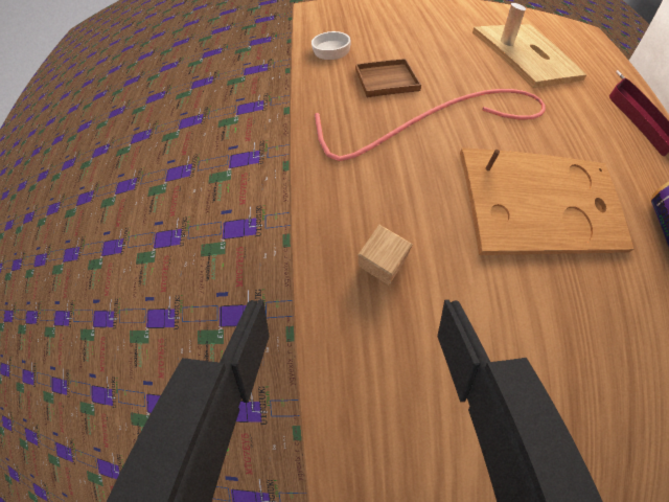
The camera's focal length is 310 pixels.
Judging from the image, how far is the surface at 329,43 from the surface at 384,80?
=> 4 in.
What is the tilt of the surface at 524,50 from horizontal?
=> 0°.
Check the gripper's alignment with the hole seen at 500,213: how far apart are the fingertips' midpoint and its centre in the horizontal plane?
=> 6 in.
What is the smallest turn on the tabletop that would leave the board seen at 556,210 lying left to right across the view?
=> 1°.
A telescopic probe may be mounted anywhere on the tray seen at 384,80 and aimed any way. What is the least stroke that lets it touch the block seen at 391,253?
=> 7 in.
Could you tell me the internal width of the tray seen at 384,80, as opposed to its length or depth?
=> 2 in.
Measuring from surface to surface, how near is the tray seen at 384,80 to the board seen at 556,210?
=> 4 in.
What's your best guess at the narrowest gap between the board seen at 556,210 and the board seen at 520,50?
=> 5 in.
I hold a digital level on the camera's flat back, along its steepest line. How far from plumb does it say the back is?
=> 69°.
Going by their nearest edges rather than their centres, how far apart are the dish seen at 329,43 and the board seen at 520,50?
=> 8 in.
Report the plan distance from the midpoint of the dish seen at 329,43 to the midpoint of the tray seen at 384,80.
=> 4 in.
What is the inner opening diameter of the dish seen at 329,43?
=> 2 in.
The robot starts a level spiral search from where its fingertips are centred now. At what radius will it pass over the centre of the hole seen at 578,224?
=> 9 in.
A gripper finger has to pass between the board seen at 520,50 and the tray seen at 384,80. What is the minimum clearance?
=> 6 in.
